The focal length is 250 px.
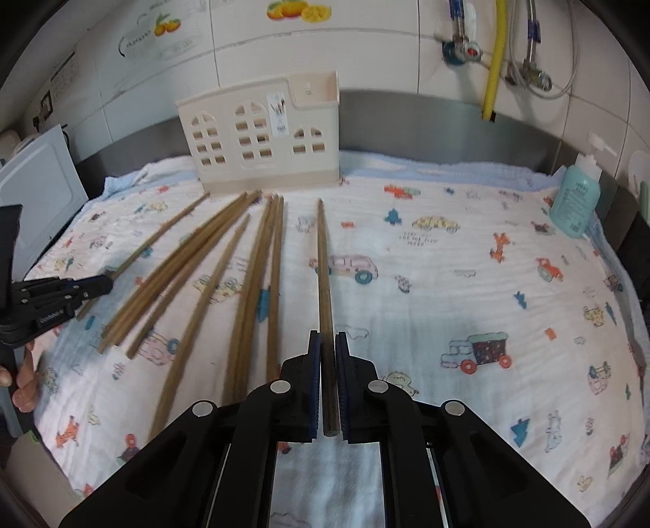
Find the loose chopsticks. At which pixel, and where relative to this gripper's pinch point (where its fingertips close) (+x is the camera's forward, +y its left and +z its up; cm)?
(244, 293), offset (5.1, 6.1, 2.4)

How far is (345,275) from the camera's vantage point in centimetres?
19.5

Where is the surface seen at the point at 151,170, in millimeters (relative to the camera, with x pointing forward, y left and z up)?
(378, 343, 211)

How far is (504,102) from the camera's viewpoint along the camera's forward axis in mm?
263

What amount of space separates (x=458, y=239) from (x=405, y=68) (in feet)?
0.950

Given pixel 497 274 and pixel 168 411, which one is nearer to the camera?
pixel 168 411

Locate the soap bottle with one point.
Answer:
(574,207)

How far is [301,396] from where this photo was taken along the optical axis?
7.7 centimetres

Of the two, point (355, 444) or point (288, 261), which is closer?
point (355, 444)

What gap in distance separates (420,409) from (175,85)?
1.817 ft

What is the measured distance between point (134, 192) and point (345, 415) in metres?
0.532

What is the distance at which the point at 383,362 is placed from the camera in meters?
0.145

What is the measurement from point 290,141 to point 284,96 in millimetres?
56

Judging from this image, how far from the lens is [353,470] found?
3.98 inches

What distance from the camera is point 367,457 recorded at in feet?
0.347

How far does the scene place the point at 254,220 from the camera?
0.832ft

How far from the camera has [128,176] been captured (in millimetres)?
394

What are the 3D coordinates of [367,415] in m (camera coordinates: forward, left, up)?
(0.070, -0.014, -0.044)

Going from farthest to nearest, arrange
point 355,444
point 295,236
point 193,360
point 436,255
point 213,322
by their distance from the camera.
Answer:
point 295,236
point 436,255
point 213,322
point 193,360
point 355,444
